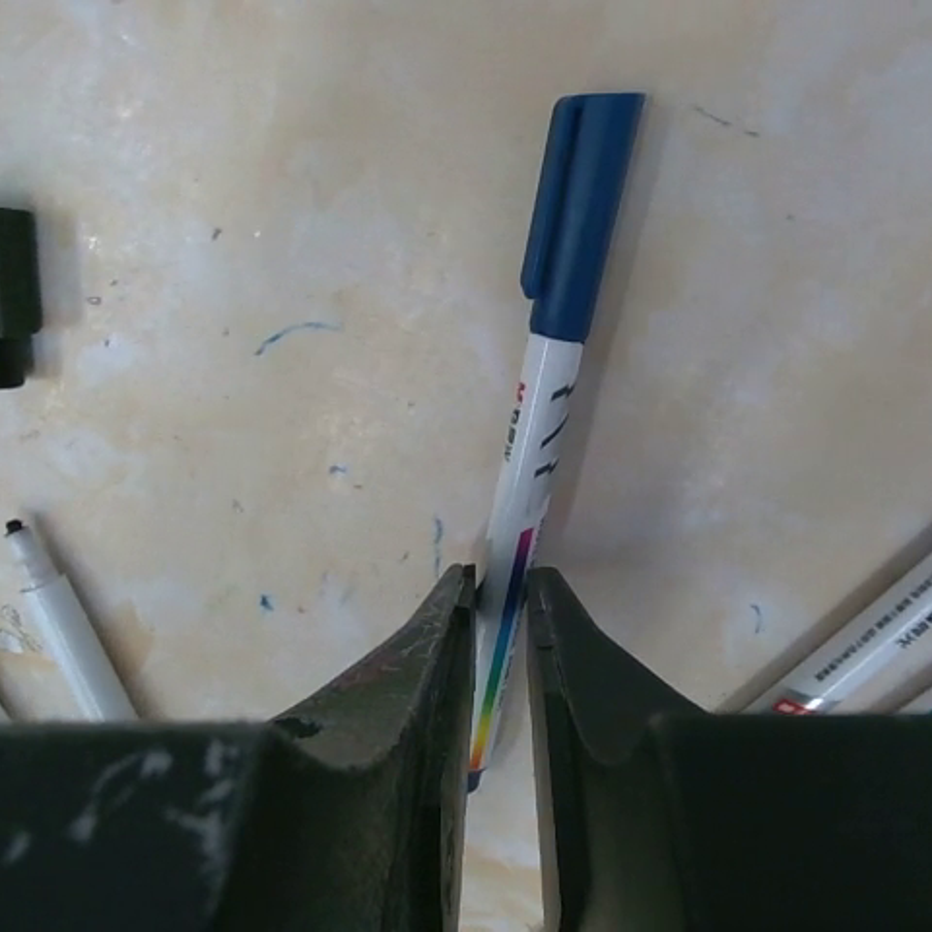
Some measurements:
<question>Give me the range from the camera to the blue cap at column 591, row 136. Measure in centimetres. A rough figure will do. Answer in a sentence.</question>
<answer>The range from the camera to the blue cap at column 591, row 136 is 12 cm.</answer>
